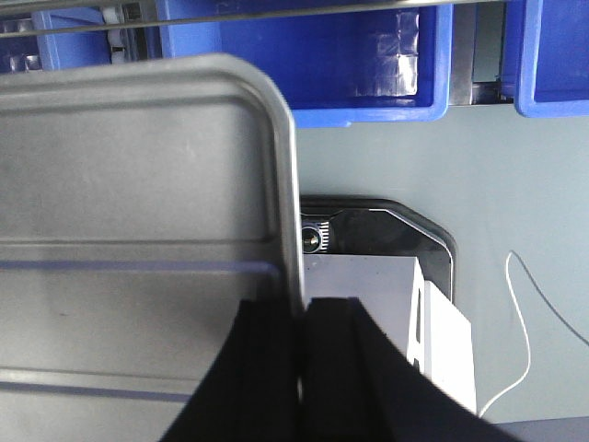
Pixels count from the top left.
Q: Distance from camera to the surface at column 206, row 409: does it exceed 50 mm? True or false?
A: true
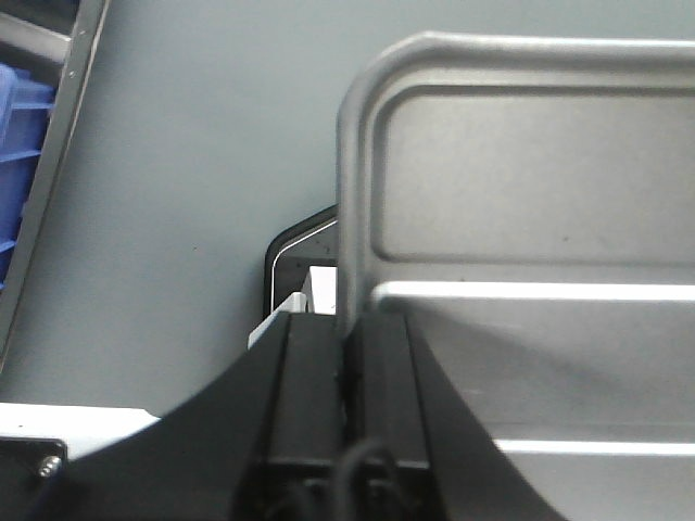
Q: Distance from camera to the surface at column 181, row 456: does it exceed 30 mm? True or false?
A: true
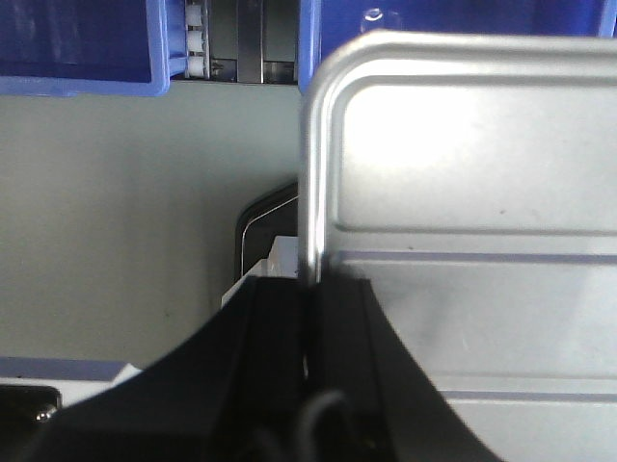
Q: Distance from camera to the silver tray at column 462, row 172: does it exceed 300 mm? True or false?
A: false
